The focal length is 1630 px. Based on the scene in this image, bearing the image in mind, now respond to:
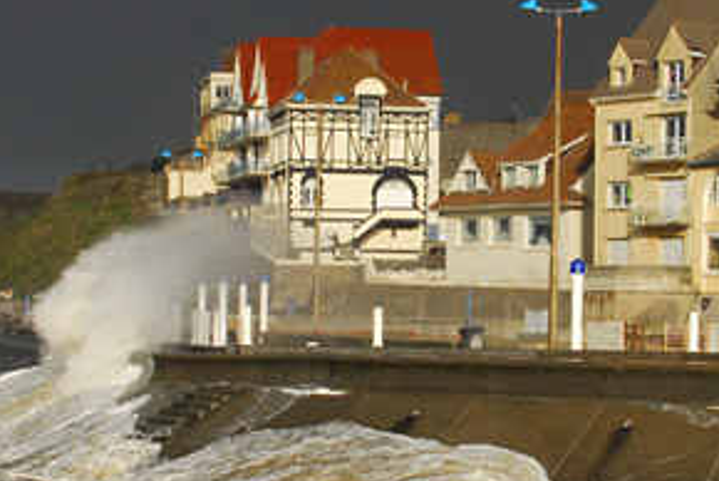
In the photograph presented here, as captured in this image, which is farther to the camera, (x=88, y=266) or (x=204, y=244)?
(x=204, y=244)

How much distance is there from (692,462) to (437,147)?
57.8 metres

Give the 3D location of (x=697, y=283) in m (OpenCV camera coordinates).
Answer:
(10.44, 1.34, 50.08)

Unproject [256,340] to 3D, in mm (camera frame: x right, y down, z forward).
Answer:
(-2627, 2569, 41619)

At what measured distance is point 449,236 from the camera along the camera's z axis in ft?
200

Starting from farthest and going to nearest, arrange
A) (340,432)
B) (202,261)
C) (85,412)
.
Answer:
1. (202,261)
2. (85,412)
3. (340,432)

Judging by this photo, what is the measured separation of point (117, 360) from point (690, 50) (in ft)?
76.4

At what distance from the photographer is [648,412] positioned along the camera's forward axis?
73.8 ft

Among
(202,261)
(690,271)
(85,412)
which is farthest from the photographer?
(202,261)

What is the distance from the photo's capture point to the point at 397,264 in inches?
2630

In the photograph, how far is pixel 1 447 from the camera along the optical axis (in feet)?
99.5

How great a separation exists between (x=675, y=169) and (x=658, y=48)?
5234mm

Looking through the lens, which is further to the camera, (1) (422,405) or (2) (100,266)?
(2) (100,266)

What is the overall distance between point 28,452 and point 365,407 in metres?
6.74

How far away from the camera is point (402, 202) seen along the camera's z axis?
7498 centimetres

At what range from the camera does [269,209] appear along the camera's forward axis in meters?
74.0

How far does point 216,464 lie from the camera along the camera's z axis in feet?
77.9

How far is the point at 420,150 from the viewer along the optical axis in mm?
76346

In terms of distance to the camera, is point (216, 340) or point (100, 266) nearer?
point (216, 340)

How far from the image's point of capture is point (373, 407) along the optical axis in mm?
26097

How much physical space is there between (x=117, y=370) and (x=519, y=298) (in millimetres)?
17259

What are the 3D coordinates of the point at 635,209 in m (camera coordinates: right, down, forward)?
(9.09, -1.02, 53.47)

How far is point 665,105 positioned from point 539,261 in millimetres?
7326
